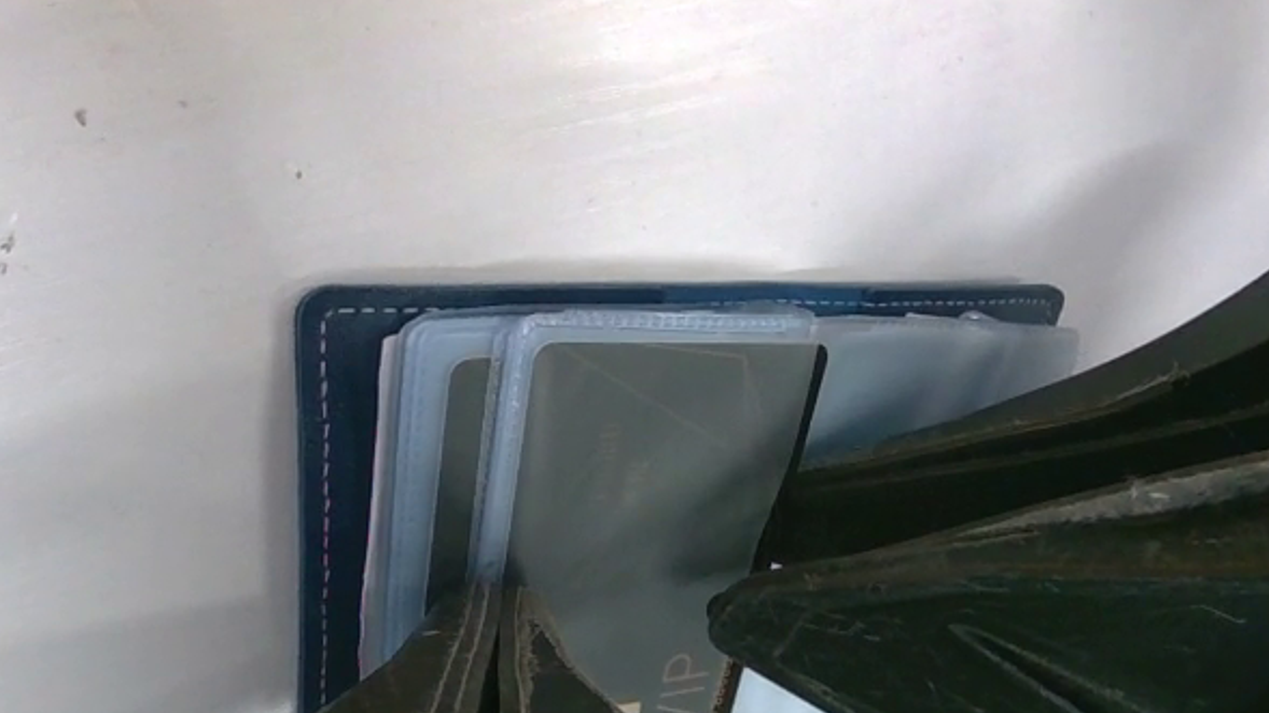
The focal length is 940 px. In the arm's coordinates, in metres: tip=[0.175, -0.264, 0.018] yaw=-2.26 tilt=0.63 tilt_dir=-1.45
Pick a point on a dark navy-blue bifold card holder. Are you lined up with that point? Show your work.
Dark navy-blue bifold card holder: pixel (330, 509)
Going straight down, the gripper lands at: (466, 562)
Gap right in the picture ≈ -0.023 m
Gap up in the picture ≈ 0.017 m
Picture right, in the arm's axes = (cos(yaw), sin(yaw)) = (cos(-2.26), sin(-2.26)) = (-0.636, -0.772)
Picture up, in the arm's axes = (-sin(yaw), cos(yaw)) = (0.772, -0.636)
Move = gap right · picture right + gap up · picture up = -0.023 · (-0.636, -0.772) + 0.017 · (0.772, -0.636) = (0.028, 0.007) m
Target = tip + move = (0.175, -0.264) + (0.028, 0.007) = (0.203, -0.257) m
Length of the move = √(0.028² + 0.007²) = 0.029 m
Lined up (within 0.02 m)? 0.029 ≥ 0.02, so no
